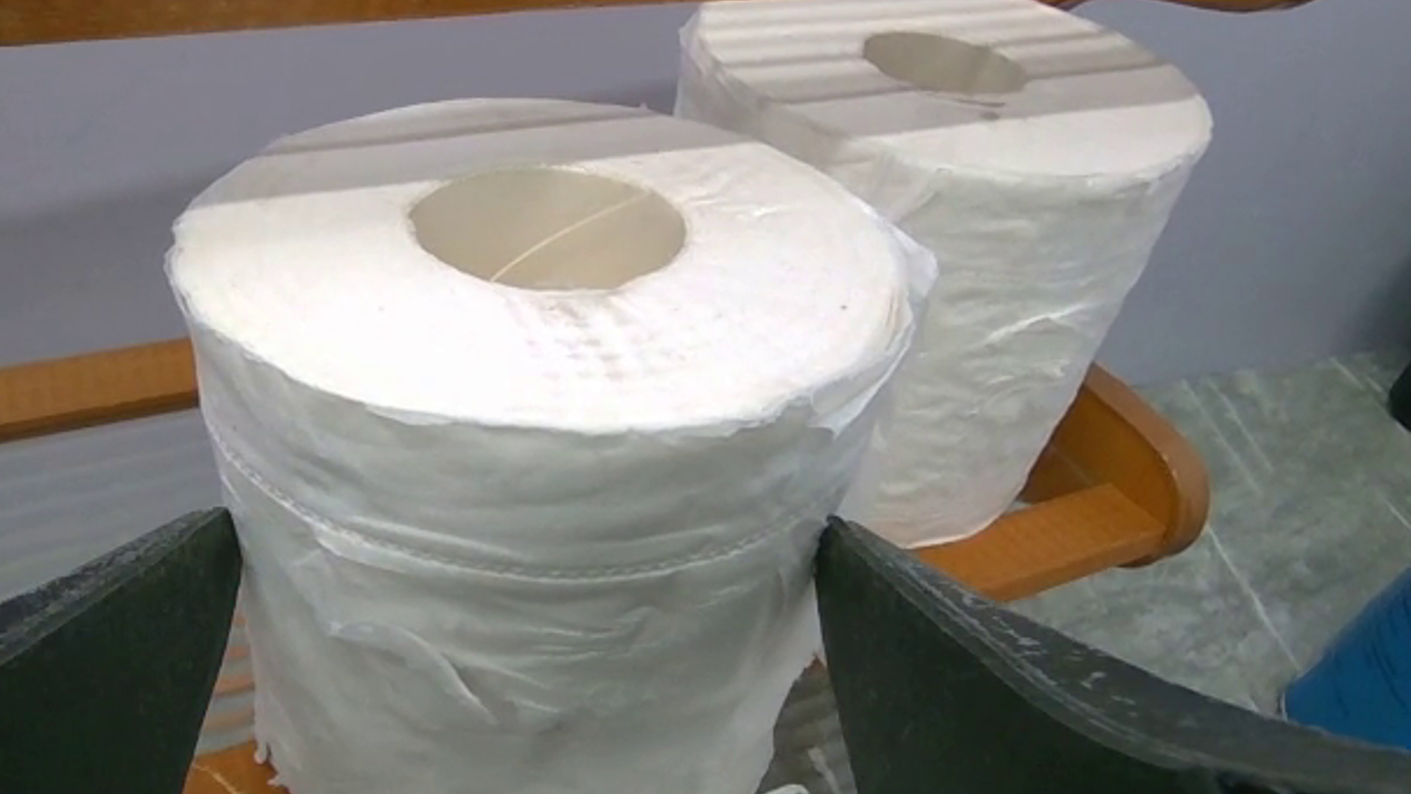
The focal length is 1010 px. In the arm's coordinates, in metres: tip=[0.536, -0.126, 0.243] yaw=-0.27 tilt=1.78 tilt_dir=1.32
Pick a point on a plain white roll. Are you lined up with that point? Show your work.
Plain white roll: at (547, 307)
Where the gripper would land, going straight down: (521, 537)
Offset right in the image ≈ 0.001 m
Offset up in the image ≈ 0.001 m
Image right, in the arm's axes = (cos(yaw), sin(yaw)) = (cos(-0.27), sin(-0.27)) = (0.964, -0.267)
Image up, in the arm's axes = (-sin(yaw), cos(yaw)) = (0.267, 0.964)
Move = offset right × image right + offset up × image up = 0.001 × (0.964, -0.267) + 0.001 × (0.267, 0.964) = (0.001, 0.001) m
New position = tip + move = (0.536, -0.126) + (0.001, 0.001) = (0.537, -0.125) m
Distance to move = √(0.001² + 0.001²) = 0.001 m
Lined up (within 0.02 m)? 0.001 < 0.02, so yes
